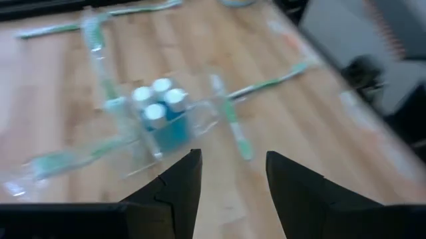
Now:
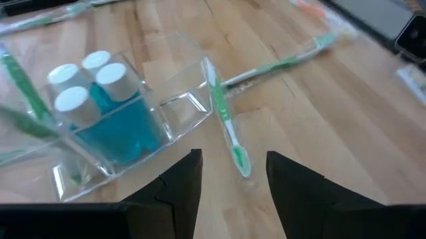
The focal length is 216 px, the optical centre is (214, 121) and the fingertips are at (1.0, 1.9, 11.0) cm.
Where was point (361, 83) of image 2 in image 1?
[319, 101]
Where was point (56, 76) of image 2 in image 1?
[140, 96]
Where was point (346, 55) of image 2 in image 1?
[312, 78]
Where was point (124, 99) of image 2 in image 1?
[178, 111]
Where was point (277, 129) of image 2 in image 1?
[266, 130]
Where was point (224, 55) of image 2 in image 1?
[228, 72]
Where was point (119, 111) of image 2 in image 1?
[176, 119]
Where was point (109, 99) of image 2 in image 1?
[169, 110]
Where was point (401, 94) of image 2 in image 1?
[342, 109]
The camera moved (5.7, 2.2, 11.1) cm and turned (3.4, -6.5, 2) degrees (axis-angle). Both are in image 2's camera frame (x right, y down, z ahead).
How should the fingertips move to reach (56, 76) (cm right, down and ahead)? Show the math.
Match in image 1: (140, 96)
Lens distortion: small
Corrected for the turn = (140, 96) rotated by (-3.4, 6.5, -2) degrees = (166, 112)
Parallax in x = 166 − 56 = 110 px
Pixels from centre = 166 − 214 = -48 px
Depth = (focal length × move right − pixels from centre × move ahead) / parallax = (216 × 5.7 − (-48) × 11.1) / 110 = (1231.2 − (-532.8)) / 110 = 1764 / 110 = 16.0 cm
Right of the camera ≈ -11.9 cm
Down from the camera ≈ -3.4 cm
Offset = (right, down, depth) − fingertips = (-11.9, -3.4, 16.0) − (1.0, 1.9, 11.0) = (-12.9, -5.3, 5.0) cm
If I closed now, would that point be between the fingertips? no
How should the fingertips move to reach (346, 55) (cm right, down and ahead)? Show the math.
Match in image 1: (312, 78)
Lens distortion: small
Corrected for the turn = (312, 78) rotated by (-3.4, 6.5, -2) degrees = (341, 85)
Parallax in y = 85 − 55 = 30 px
Pixels from centre = 85 − 121 = -36 px
Depth = (focal length × move down − pixels from centre × move ahead) / parallax = (216 × 2.2 − (-36) × 11.1) / 30 = (475.2 − (-399.6)) / 30 = 874.8 / 30 = 29.2 cm
Right of the camera ≈ 18.0 cm
Down from the camera ≈ -9.1 cm
Offset = (right, down, depth) − fingertips = (18.0, -9.1, 29.2) − (1.0, 1.9, 11.0) = (17.0, -11.0, 18.2) cm
If I closed now, would that point be between the fingertips? no
